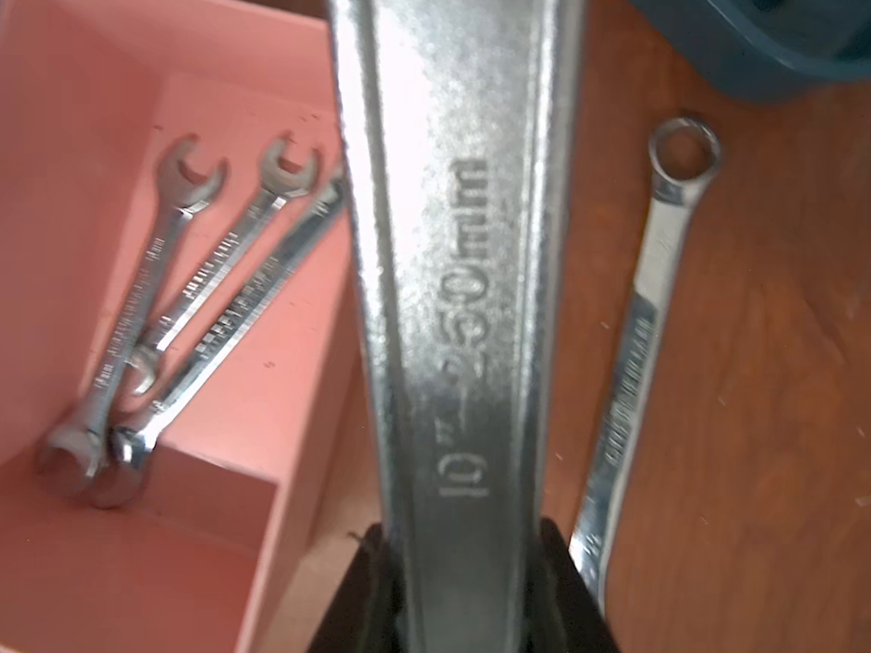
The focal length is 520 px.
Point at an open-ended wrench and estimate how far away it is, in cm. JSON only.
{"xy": [281, 184], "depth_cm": 26.4}
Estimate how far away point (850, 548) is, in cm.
24.7
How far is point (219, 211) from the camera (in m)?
0.271
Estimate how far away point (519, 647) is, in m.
0.077
